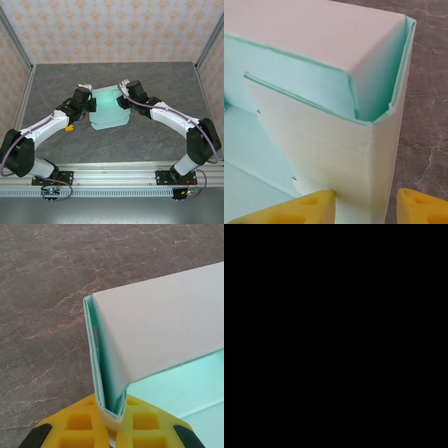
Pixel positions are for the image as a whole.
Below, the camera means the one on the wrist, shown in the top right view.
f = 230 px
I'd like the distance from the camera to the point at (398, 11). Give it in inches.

Relative to the camera, the point at (398, 11) sits at a depth of 12.7 inches.

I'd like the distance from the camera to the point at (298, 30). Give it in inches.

Relative to the camera, the point at (298, 30) sits at a depth of 3.1 inches.

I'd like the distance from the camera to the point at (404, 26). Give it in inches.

Relative to the camera, the point at (404, 26) sits at a depth of 3.1 inches.

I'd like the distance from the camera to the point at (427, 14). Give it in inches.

Relative to the camera, the point at (427, 14) sits at a depth of 12.3 inches.

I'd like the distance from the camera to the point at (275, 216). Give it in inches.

Relative to the camera, the point at (275, 216) sits at a depth of 2.9 inches.

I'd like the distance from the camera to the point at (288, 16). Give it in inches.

Relative to the camera, the point at (288, 16) sits at a depth of 3.4 inches.

